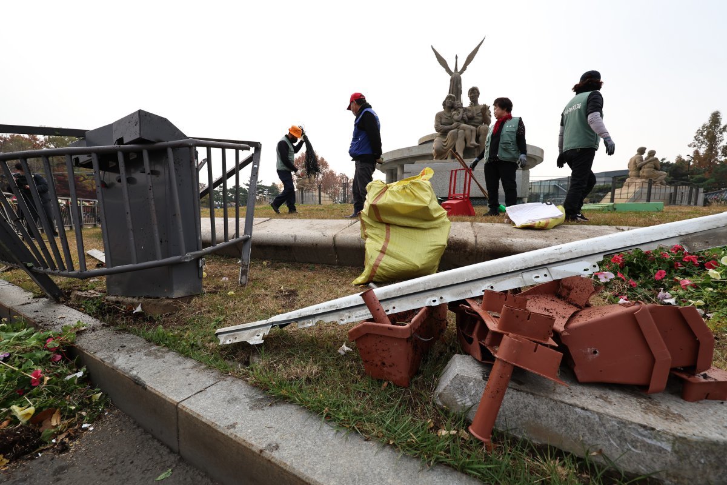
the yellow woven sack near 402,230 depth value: 2.84 metres.
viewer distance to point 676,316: 1.40 metres.
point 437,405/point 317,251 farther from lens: Point 317,251.
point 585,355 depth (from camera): 1.47 metres.
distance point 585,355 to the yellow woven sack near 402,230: 1.58 metres.
